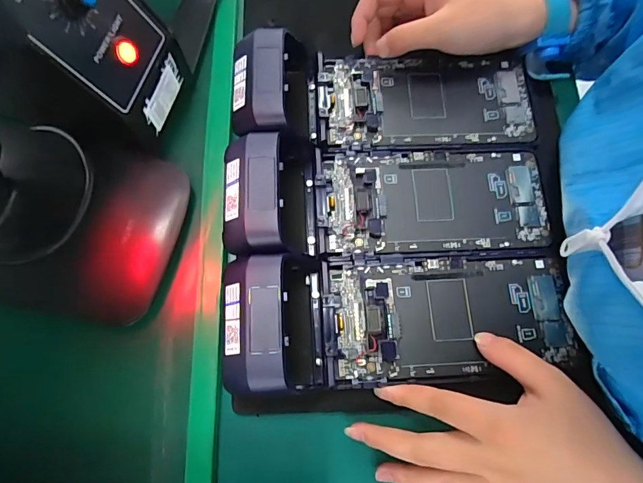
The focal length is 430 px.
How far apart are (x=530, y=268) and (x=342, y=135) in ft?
0.526

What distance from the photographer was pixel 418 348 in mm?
270

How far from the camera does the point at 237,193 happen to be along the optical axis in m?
0.261

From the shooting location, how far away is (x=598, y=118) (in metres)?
0.266

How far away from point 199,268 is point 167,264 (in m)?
0.021

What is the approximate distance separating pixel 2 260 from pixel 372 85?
0.909ft

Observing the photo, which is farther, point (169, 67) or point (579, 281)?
point (169, 67)

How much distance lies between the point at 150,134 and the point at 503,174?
0.825 ft

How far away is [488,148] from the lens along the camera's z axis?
1.029 feet

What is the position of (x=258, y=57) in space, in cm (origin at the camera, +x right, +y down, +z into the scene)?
(-4.3, -12.5, 28.8)

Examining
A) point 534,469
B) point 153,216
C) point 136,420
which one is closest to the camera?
point 534,469

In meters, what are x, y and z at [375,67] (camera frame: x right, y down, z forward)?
(0.042, -0.137, 0.334)

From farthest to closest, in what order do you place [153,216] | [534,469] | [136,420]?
1. [153,216]
2. [136,420]
3. [534,469]

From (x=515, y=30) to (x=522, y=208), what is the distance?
0.425 feet

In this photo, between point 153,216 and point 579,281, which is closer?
point 579,281

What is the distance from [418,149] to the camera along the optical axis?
1.025ft

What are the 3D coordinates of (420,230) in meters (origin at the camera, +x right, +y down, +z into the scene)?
(0.068, -0.007, 0.293)

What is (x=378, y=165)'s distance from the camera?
307mm

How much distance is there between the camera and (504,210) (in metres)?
0.297

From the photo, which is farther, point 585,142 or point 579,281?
point 585,142

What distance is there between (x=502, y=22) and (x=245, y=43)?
7.18 inches

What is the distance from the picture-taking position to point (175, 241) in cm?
29.2

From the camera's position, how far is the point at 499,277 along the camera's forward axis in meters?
0.284
